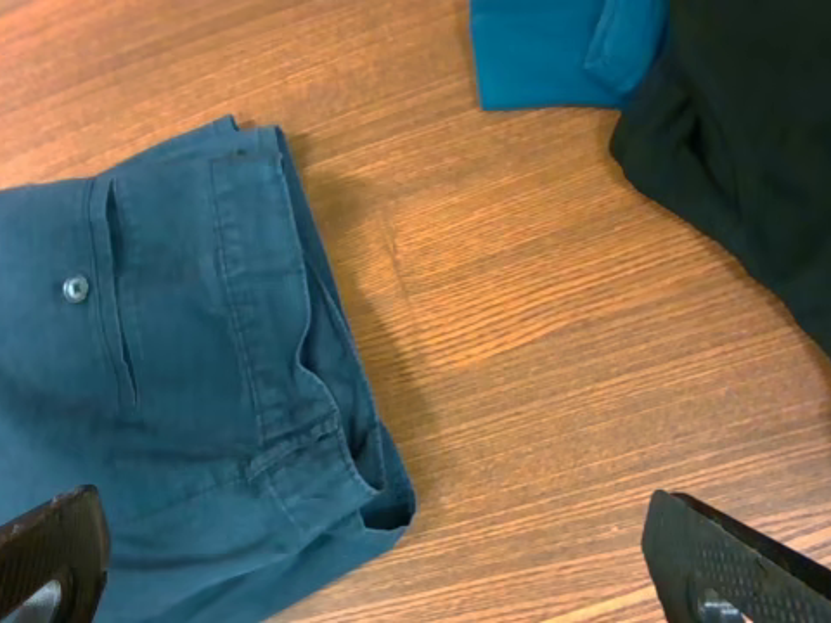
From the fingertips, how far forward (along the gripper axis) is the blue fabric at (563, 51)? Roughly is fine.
It's 28 centimetres.
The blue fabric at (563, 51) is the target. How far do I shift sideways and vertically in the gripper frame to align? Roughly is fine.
Move the gripper 10 centimetres right and 7 centimetres up.
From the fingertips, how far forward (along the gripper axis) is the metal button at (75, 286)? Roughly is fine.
It's 19 centimetres.
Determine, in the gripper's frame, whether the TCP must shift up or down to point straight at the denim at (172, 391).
For pointing at the denim at (172, 391), the required vertical shift in the gripper frame is down.
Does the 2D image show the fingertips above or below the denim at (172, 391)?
The fingertips appear below the denim at (172, 391) in the 2D image.
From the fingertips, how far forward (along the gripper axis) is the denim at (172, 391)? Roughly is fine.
It's 15 centimetres.
